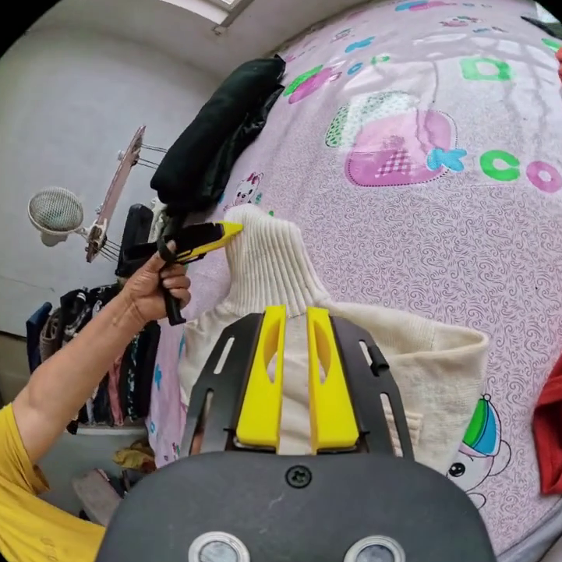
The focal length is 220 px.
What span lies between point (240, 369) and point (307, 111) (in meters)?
0.504

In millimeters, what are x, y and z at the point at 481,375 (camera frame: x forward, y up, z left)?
(92, -56, -126)

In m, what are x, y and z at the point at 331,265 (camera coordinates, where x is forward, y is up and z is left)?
(0.233, 0.018, -0.055)

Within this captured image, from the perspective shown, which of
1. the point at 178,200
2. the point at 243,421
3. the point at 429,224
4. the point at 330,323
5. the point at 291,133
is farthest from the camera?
the point at 178,200

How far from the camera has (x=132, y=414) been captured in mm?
616

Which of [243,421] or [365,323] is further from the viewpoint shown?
[365,323]

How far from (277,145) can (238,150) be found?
0.654 ft

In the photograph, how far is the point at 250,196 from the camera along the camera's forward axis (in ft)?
1.418

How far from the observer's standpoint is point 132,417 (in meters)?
0.617

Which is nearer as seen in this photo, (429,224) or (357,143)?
(429,224)

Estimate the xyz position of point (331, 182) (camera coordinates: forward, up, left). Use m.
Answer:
(0.270, 0.132, -0.065)

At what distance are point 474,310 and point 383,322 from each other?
0.073m

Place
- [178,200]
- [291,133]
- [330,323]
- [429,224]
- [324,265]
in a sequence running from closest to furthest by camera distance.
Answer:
[330,323], [429,224], [324,265], [291,133], [178,200]

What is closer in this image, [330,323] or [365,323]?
[330,323]

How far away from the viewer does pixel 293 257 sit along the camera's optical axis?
0.259 m

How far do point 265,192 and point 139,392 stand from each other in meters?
0.784

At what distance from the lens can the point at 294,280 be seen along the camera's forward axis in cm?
25.3

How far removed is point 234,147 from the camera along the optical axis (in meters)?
0.549

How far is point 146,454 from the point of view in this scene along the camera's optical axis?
1426 mm

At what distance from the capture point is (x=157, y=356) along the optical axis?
0.678 m

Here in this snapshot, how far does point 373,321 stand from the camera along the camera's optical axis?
0.164m

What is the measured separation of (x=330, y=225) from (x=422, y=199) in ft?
0.352

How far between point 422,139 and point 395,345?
227 millimetres
